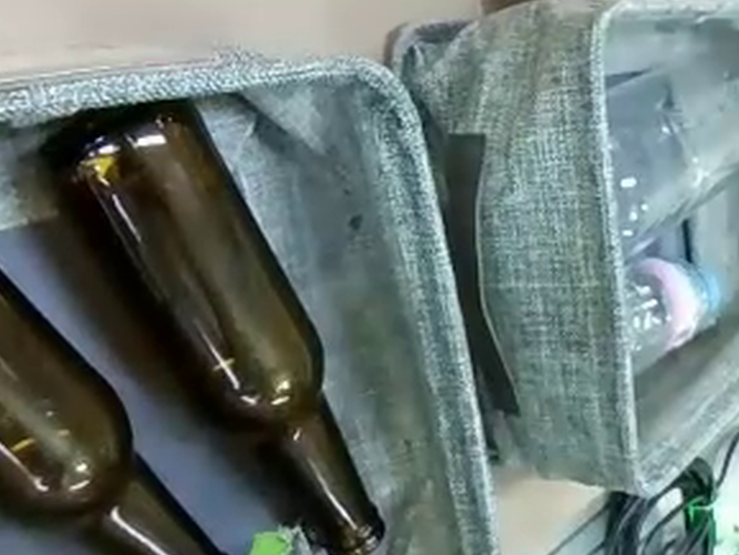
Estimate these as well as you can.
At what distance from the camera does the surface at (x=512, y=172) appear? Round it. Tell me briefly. Its depth is about 15 inches.
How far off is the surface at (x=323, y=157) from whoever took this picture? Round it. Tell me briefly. I'd estimate 14 inches.
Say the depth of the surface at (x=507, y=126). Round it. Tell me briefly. Somewhere near 15 inches.
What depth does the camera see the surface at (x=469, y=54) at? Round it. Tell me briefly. 16 inches, roughly.
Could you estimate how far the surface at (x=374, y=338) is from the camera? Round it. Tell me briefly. 15 inches, roughly.
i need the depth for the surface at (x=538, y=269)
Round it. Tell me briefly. Its depth is about 15 inches.
